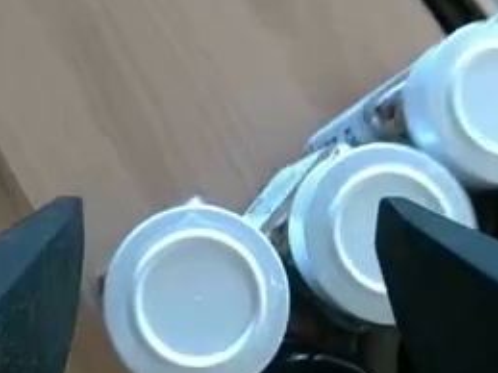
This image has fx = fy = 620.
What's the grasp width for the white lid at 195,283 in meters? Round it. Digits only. 0.04
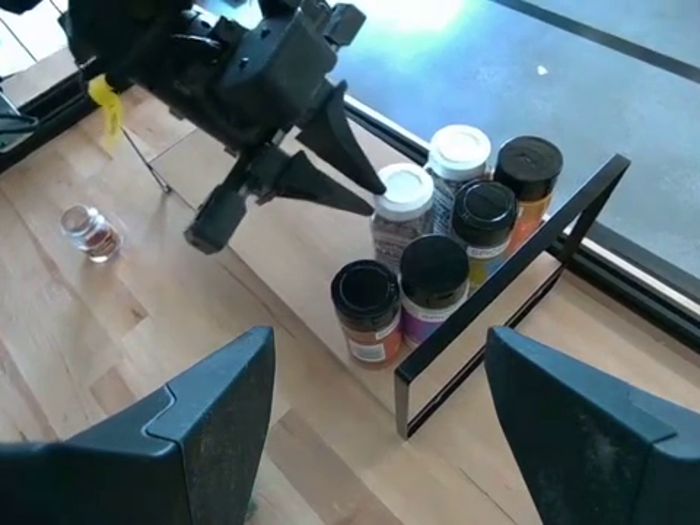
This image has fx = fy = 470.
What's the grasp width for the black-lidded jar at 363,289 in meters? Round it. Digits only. 0.04
